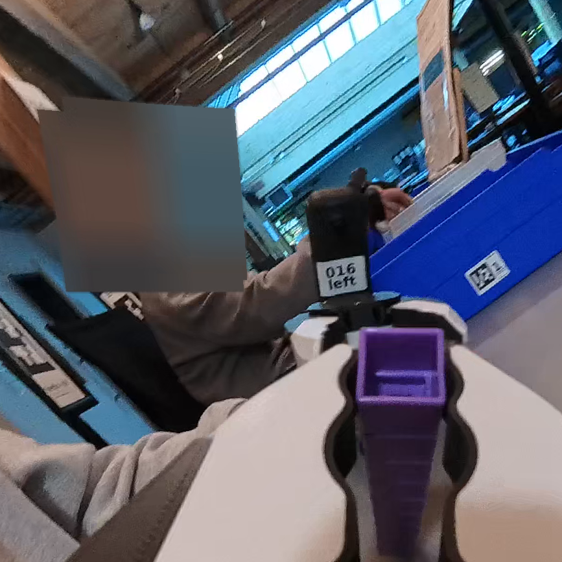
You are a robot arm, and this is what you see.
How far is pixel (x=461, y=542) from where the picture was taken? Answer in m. 0.066
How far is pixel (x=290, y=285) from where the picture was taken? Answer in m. 1.131
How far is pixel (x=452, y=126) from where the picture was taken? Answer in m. 1.349
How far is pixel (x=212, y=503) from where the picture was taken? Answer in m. 0.081
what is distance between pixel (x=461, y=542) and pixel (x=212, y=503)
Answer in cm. 3.9
